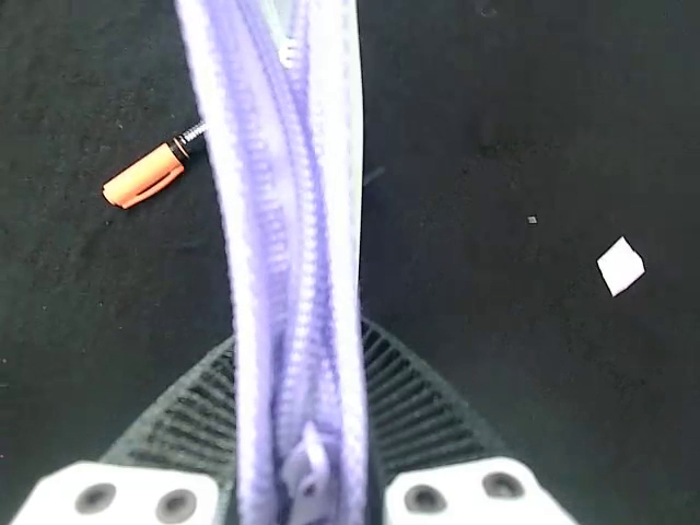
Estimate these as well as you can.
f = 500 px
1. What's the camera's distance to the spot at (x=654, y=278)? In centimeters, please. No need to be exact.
27 cm
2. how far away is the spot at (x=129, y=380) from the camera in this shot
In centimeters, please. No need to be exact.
26 cm
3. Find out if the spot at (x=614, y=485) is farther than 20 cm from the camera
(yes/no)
Yes
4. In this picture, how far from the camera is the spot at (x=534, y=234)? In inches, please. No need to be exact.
10 in
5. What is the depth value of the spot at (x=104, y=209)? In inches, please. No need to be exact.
10 in
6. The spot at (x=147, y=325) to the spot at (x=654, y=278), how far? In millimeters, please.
271 mm
